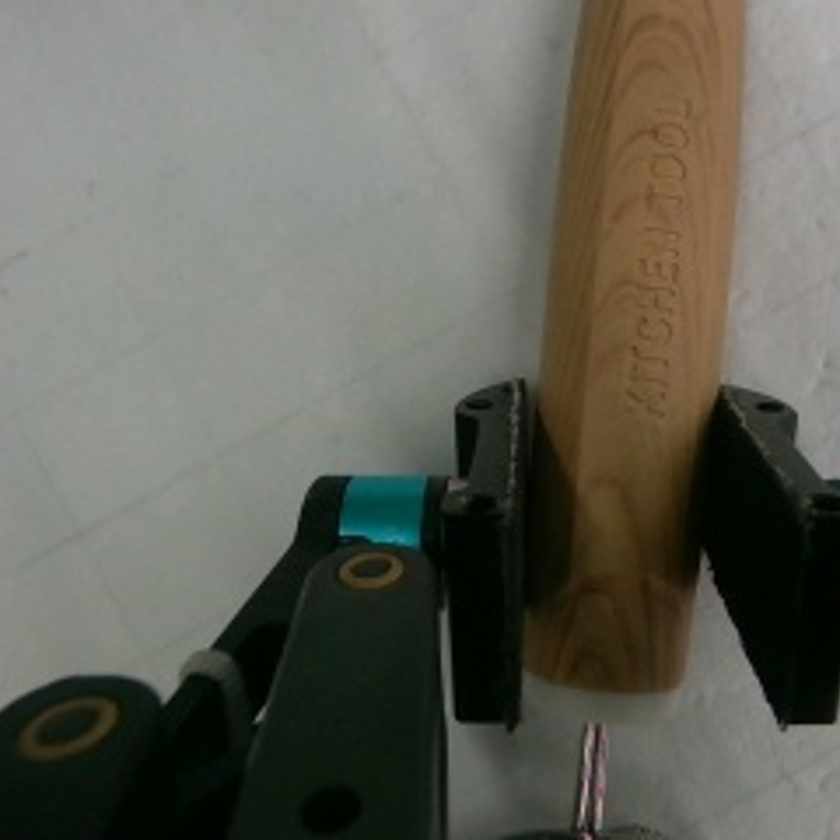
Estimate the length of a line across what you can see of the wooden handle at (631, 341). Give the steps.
Actual span: about 2.0 cm
Edges: (547, 334), (718, 350)
Span in the image = sqrt((718 - 547)^2 + (350 - 334)^2) = 172 px
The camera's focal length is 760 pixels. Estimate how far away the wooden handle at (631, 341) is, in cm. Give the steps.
Distance = focal length * actual span / span in the image = 760 * 2.0 / 172 = 8.8 cm
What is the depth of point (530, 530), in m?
0.088
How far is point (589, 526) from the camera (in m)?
0.083
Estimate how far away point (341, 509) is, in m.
0.074
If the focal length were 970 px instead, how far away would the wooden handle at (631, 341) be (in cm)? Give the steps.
Distance = focal length * actual span / span in the image = 970 * 2.0 / 172 = 11.3 cm
